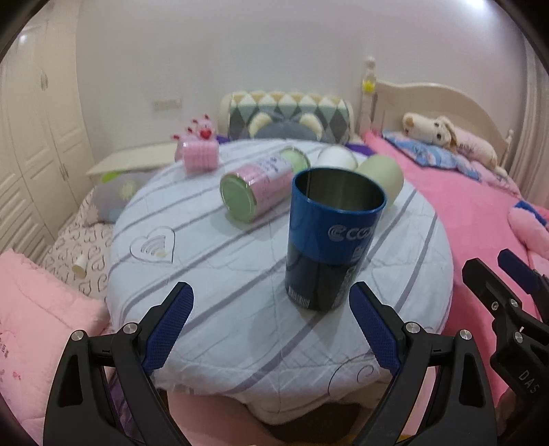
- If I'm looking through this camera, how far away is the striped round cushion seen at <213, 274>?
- 203 millimetres.
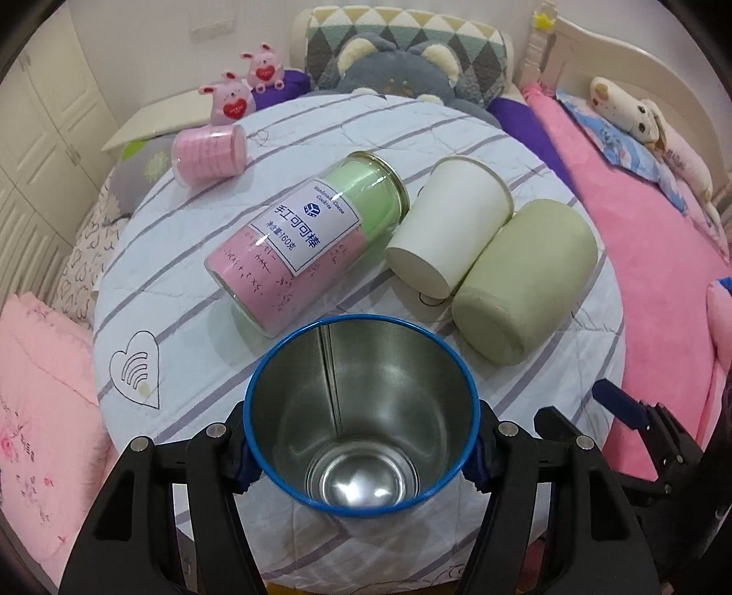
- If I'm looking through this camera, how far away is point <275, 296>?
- 147 millimetres.
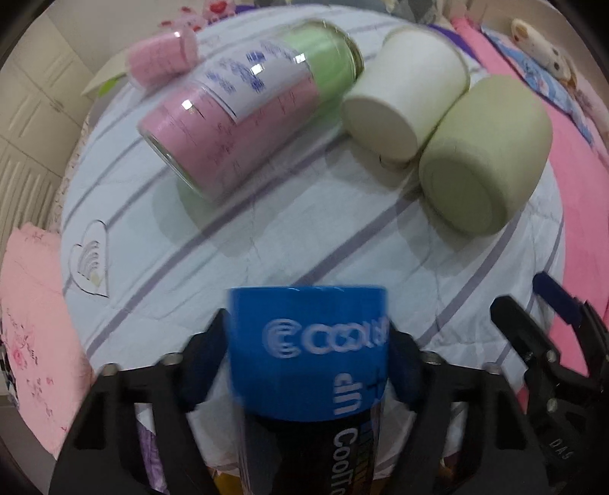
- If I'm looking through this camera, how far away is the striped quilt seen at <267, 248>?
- 129 millimetres.
